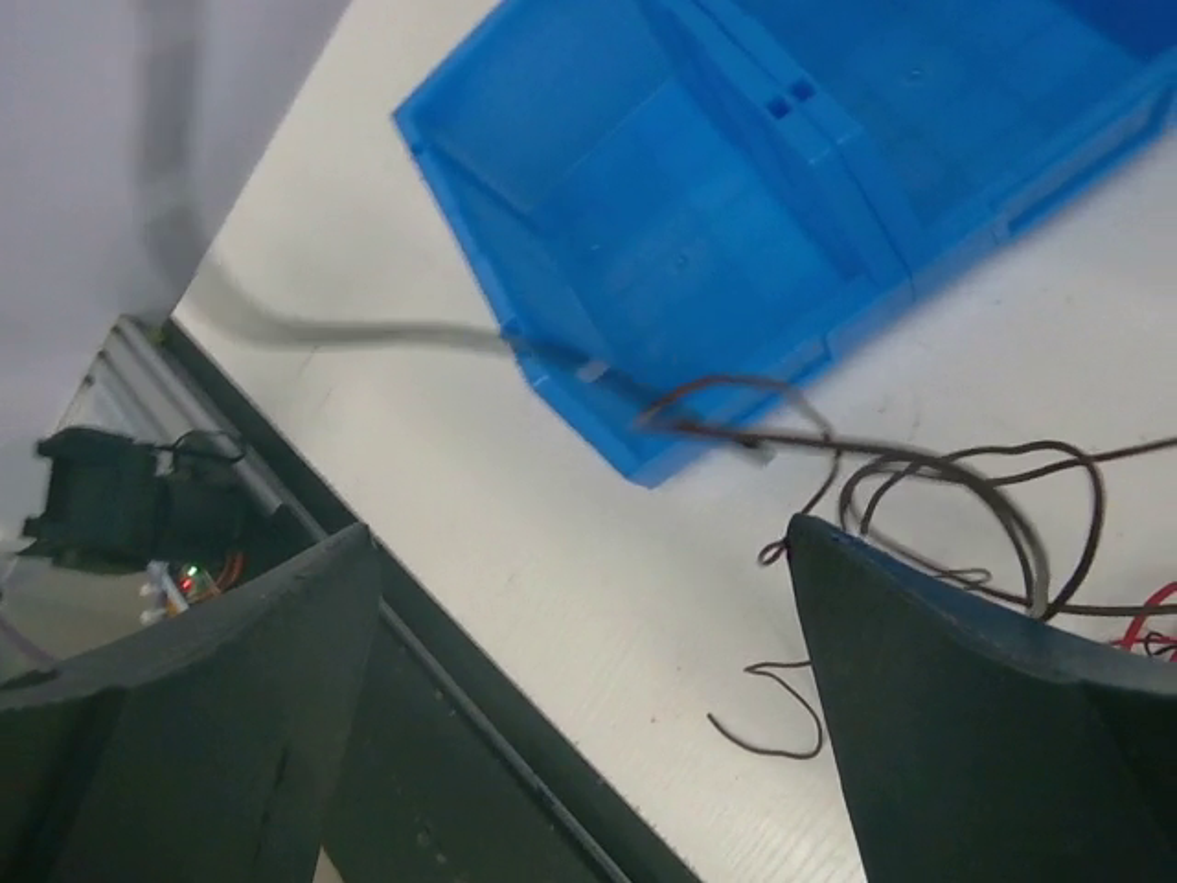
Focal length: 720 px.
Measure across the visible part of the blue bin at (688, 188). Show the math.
True size ≈ 28.2 cm
Opposite edges: (436, 194), (1065, 194)
Size in the image = 1065 − 436 = 629 px
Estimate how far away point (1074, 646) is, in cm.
8.2
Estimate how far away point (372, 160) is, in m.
0.575
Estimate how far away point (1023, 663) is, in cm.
7.5
